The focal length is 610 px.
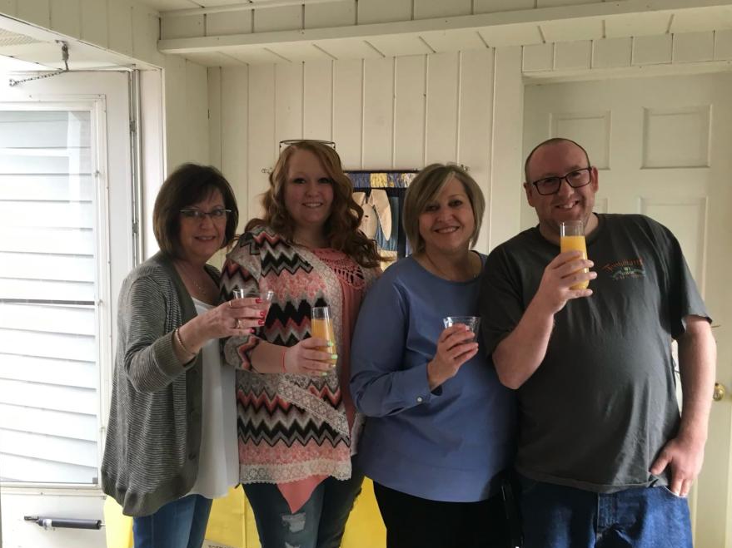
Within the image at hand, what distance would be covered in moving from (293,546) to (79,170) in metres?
2.15

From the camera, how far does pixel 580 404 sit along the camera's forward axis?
1463 mm

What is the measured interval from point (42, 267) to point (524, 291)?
252 cm

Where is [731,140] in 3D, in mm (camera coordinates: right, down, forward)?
(1571, -572, 2588)

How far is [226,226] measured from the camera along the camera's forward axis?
1.91 m

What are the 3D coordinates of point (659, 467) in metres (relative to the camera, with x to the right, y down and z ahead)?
(0.71, 0.47, 1.46)

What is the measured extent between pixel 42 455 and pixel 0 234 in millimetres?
1139

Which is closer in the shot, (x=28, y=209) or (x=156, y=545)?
(x=156, y=545)

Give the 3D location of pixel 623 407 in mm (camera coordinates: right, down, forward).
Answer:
(616, 319, 1446)

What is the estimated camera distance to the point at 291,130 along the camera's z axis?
3.10 metres

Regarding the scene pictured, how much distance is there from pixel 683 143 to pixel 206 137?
230cm

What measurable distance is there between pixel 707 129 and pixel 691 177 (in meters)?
0.22

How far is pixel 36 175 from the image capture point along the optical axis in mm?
3010

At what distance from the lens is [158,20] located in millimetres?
2838

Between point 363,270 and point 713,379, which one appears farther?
point 363,270

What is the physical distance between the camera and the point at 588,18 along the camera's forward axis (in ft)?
7.61

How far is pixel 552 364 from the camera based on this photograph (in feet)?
4.88

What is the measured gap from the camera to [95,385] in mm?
3037

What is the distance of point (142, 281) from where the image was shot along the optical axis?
5.44 feet

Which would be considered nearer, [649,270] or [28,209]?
[649,270]

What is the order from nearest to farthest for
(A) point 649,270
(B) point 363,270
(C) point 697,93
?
(A) point 649,270, (B) point 363,270, (C) point 697,93

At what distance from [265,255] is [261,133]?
1601mm

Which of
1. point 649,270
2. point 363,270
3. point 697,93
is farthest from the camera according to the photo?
point 697,93
